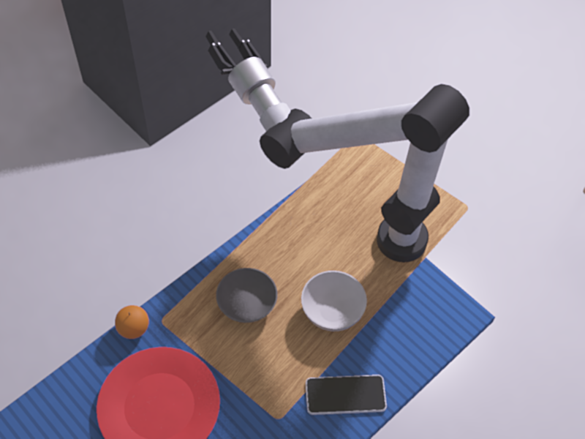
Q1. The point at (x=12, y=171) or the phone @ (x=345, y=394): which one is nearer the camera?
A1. The phone @ (x=345, y=394) is in front.

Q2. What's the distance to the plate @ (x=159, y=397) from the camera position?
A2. Maybe 1.71m.

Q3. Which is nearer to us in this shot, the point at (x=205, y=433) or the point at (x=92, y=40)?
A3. Pretty sure it's the point at (x=205, y=433).

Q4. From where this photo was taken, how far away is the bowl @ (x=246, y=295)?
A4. The camera is 1.85m from the bowl @ (x=246, y=295).

